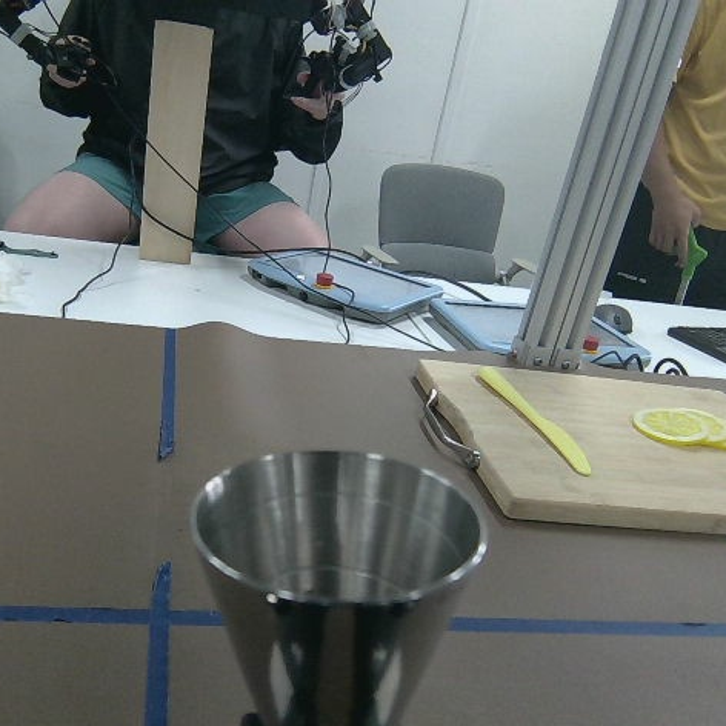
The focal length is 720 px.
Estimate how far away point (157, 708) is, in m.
0.310
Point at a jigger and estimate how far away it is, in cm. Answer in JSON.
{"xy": [340, 554], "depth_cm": 16.1}
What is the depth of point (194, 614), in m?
0.365
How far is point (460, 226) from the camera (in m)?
2.354
